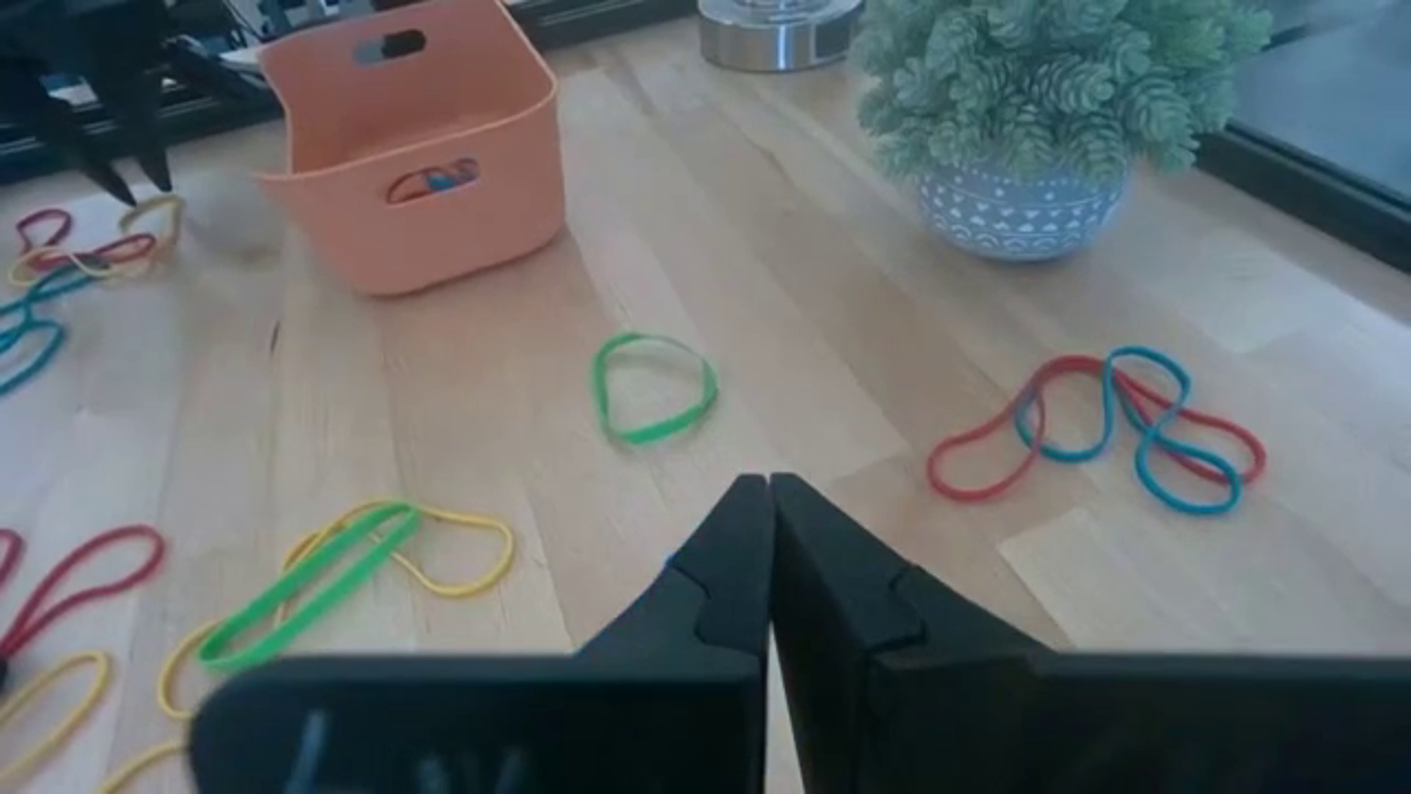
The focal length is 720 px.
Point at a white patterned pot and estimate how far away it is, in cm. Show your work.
Pixel: (1010, 219)
Edges: (925, 207), (1107, 221)
Size in the image = √((1107 − 925)² + (221 − 207)²) = 183 px
True size ≈ 7.8 cm
Distance from the camera = focal length × true size / size in the image = 720 × 7.8 / 183 = 30.7 cm
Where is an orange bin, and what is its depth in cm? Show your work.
Pixel: (419, 190)
Edges: (262, 183), (553, 114)
Size in the image = √((553 − 262)² + (183 − 114)²) = 299 px
True size ≈ 12.8 cm
Distance from the camera = focal length × true size / size in the image = 720 × 12.8 / 299 = 30.8 cm
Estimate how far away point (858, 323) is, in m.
0.327
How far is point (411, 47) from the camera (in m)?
0.460
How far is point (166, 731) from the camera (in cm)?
22.2
